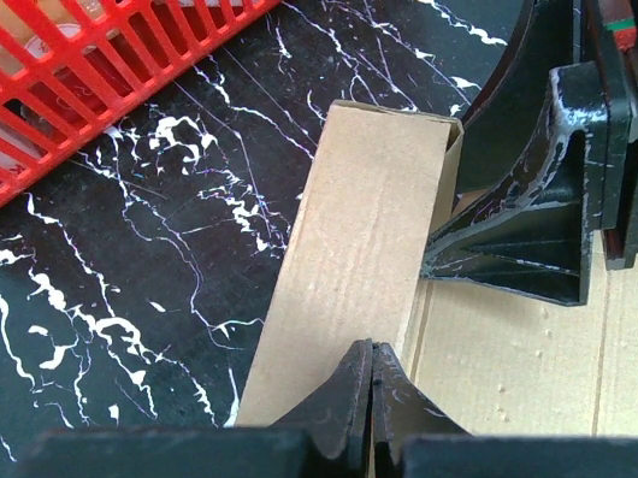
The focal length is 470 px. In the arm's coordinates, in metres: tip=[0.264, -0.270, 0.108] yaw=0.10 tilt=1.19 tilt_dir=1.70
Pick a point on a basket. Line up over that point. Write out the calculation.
Basket: pixel (75, 63)
Where the gripper would land: (383, 389)
Error right in the image ≈ -0.158 m
Error up in the image ≈ 0.157 m
Image right, in the arm's axes = (cos(yaw), sin(yaw)) = (cos(0.10), sin(0.10)) = (0.995, 0.100)
Image up, in the arm's axes = (-sin(yaw), cos(yaw)) = (-0.100, 0.995)
Move = error right × image right + error up × image up = -0.158 × (0.995, 0.100) + 0.157 × (-0.100, 0.995) = (-0.173, 0.140) m
Target = tip + move = (0.264, -0.270) + (-0.173, 0.140) = (0.091, -0.130) m
Length of the move = √((-0.173)² + 0.140²) = 0.223 m
Lined up before moving (within 0.02 m)? 0.223 ≥ 0.02, so no
